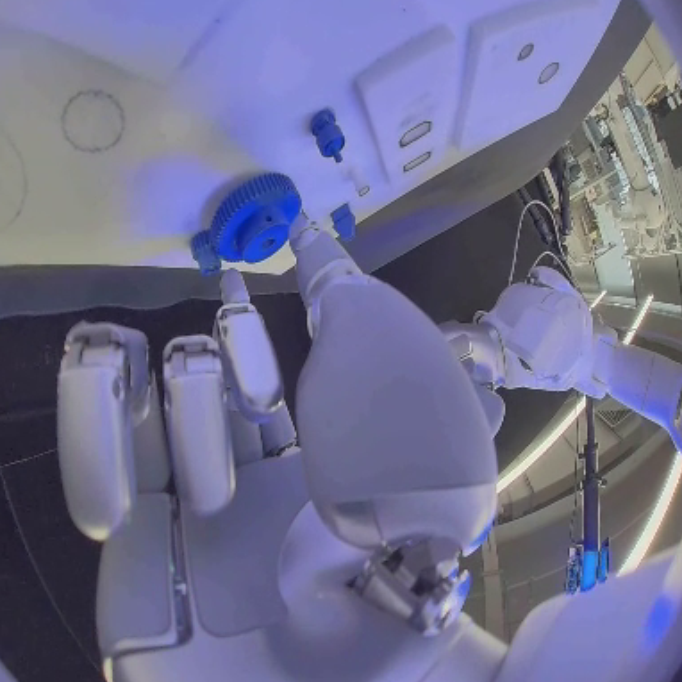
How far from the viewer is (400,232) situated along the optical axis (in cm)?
41.4

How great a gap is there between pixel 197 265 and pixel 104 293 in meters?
0.084

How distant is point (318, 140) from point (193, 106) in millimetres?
61

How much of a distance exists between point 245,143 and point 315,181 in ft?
0.220

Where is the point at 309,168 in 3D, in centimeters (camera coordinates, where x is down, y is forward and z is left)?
(-8.7, 13.5, 1.8)

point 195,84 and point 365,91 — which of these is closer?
point 195,84

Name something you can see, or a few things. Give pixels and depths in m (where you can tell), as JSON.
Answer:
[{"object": "board", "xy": [240, 29]}, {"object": "gear", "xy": [254, 218], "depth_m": 0.124}]

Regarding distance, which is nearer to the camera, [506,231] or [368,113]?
[368,113]

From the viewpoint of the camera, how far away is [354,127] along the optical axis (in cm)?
11.6

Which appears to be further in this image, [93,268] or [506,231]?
[506,231]

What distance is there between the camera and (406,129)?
4.89 inches

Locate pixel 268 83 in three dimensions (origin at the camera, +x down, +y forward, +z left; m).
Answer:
(-0.081, 0.069, 0.026)

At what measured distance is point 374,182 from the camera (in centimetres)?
18.9

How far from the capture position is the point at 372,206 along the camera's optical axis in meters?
0.238

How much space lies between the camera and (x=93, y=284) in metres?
0.110

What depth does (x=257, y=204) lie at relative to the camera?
120 mm

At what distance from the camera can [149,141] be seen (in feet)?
0.197

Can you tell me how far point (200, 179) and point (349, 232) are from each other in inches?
5.39
